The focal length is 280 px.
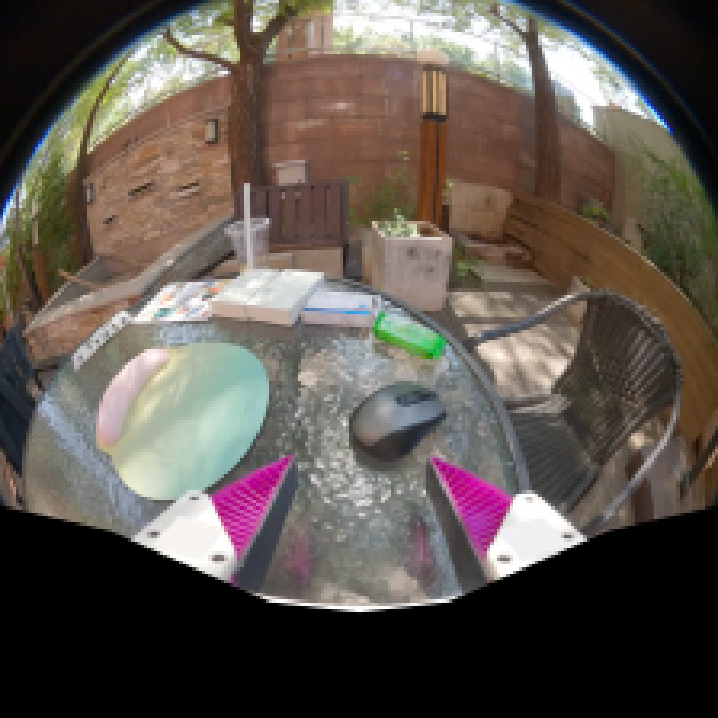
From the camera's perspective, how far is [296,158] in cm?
250.7

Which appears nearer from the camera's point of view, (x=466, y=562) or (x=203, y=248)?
(x=466, y=562)

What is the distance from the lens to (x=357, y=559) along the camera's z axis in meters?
0.16

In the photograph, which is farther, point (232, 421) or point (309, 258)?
point (309, 258)

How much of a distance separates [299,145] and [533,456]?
3.38 metres

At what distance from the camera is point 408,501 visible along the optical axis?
0.20 meters

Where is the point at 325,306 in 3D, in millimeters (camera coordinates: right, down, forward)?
(-48, -73, 390)

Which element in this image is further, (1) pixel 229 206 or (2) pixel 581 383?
(1) pixel 229 206

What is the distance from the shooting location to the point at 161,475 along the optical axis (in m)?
0.20

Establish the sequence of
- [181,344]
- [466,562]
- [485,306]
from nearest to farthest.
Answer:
[466,562] → [181,344] → [485,306]

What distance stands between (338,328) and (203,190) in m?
3.25

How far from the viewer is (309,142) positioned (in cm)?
239.2

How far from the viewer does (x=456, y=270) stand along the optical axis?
2257 mm

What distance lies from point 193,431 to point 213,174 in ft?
10.74

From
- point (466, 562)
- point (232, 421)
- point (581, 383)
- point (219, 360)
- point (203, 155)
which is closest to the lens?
point (466, 562)

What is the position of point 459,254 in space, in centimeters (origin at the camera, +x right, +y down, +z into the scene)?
(96.7, -99.3, 245.0)

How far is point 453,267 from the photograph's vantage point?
2.31 m

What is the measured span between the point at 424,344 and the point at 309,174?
318.5cm

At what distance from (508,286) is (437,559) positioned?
2.51m

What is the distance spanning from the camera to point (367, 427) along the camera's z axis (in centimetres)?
23.0

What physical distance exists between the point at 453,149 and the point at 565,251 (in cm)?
176.5

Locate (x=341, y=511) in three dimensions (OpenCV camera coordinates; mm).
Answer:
(-14, 119, 195)

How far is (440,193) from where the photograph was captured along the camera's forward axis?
5.863 feet
